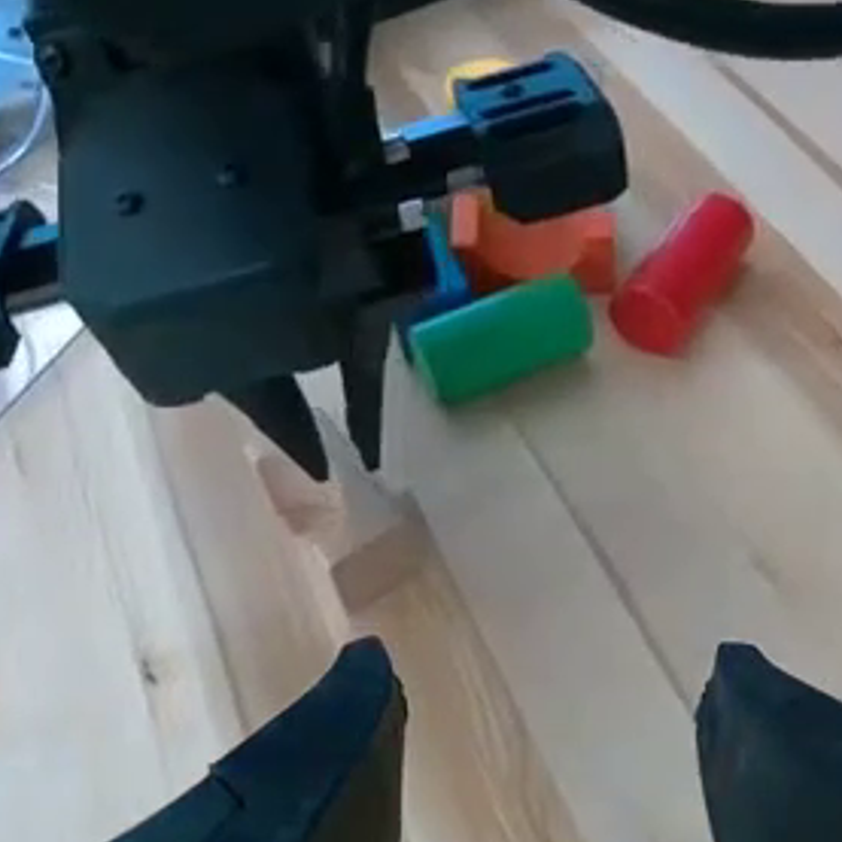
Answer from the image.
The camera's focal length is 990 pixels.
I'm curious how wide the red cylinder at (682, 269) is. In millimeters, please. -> about 29mm
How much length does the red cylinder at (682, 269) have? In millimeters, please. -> about 69mm
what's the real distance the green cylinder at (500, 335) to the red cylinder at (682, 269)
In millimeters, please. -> about 70mm
